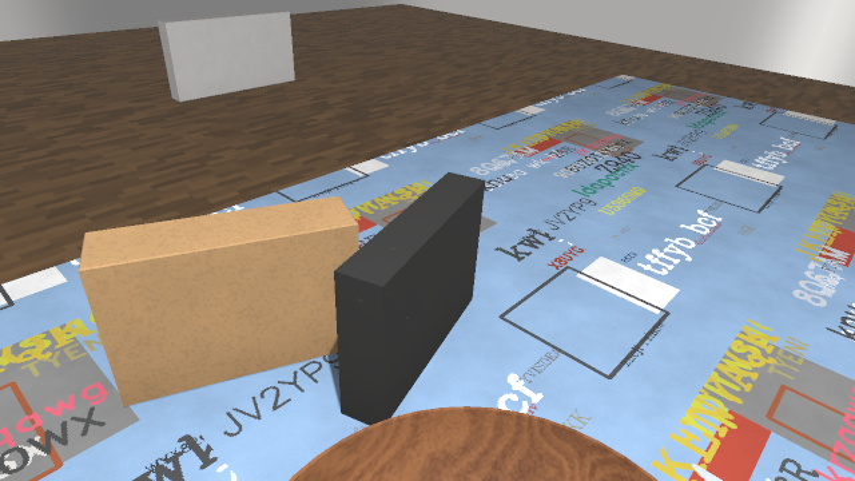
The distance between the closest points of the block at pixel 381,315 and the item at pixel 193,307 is 0.7 inches.
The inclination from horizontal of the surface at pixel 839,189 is 0°.
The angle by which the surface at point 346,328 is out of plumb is 0°.
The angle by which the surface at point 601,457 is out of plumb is 17°.
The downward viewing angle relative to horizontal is 31°.
